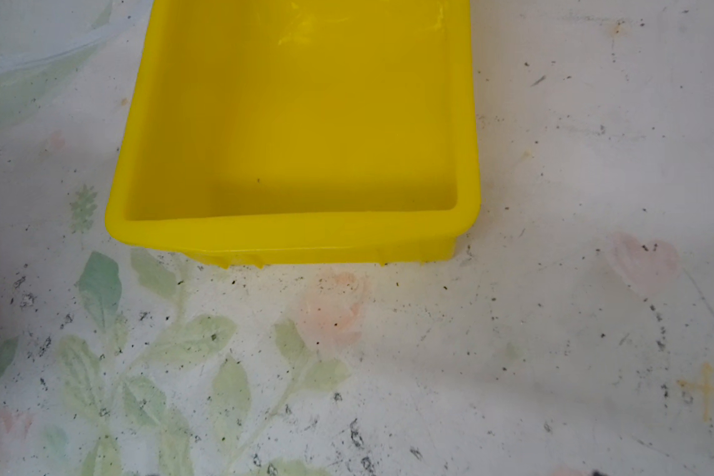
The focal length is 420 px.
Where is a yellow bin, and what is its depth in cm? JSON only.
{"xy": [299, 142], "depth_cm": 28.3}
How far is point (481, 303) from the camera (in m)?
0.238
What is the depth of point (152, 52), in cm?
23.1
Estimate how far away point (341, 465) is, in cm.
22.8
